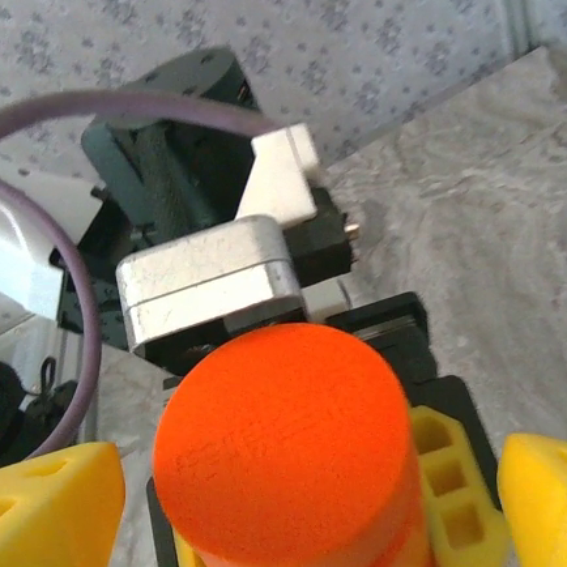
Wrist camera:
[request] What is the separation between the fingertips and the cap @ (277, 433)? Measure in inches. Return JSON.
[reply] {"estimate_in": 0.3}
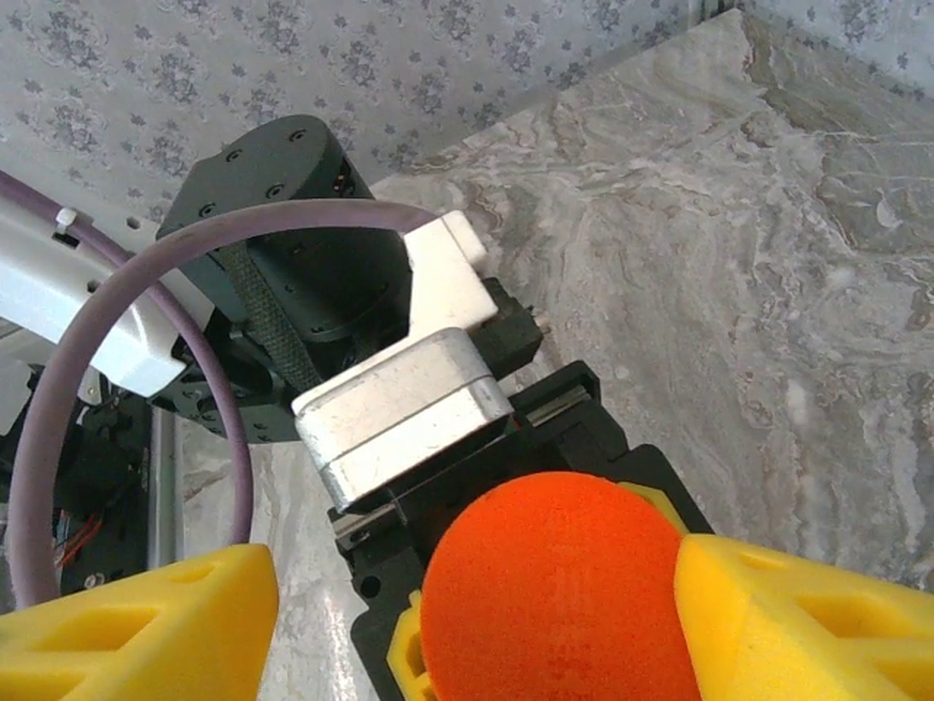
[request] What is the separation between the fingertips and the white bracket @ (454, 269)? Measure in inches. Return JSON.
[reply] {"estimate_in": 2.7}
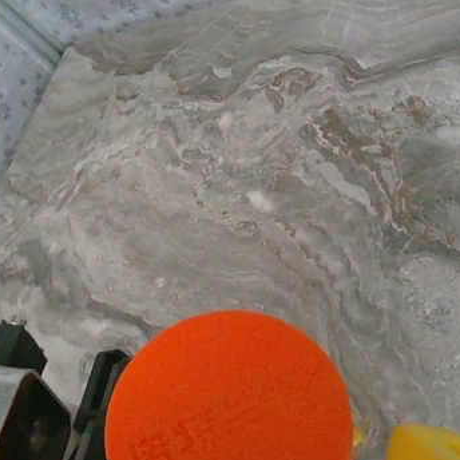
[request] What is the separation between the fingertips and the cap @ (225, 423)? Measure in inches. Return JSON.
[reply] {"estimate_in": 0.4}
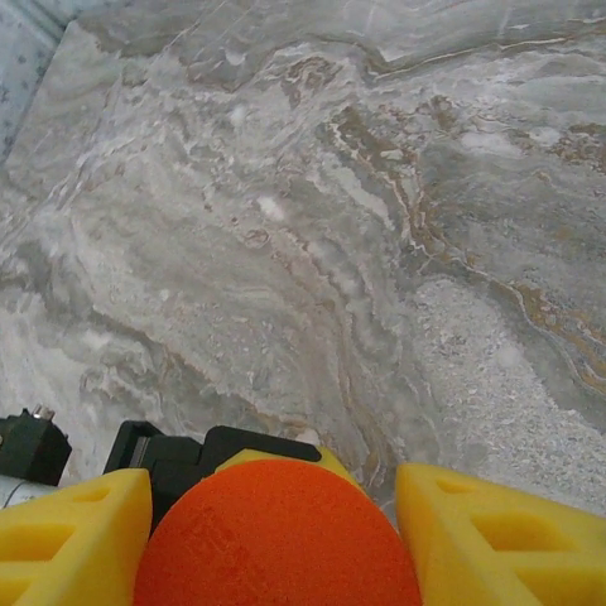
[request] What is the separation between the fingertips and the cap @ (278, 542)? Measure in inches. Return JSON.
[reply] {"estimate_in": 0.5}
